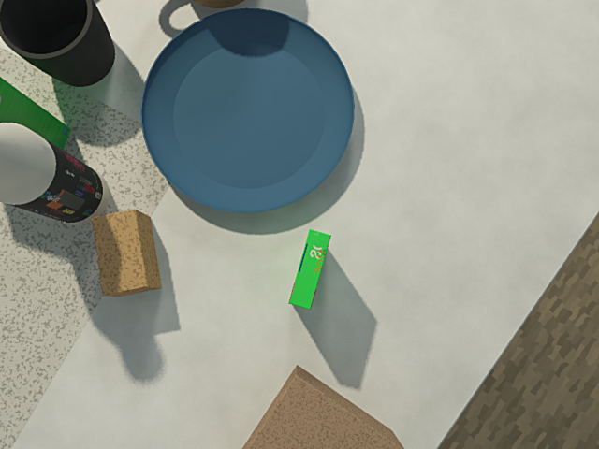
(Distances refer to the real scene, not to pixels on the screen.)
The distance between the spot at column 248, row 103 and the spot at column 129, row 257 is 18 cm.
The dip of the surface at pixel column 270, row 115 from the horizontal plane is 0°.
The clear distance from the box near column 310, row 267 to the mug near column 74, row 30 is 24 cm.
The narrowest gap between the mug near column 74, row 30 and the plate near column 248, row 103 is 4 cm.
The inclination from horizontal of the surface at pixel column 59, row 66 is 86°.
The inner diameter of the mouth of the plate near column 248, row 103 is 19 cm.
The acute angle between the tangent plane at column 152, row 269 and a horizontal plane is 90°.
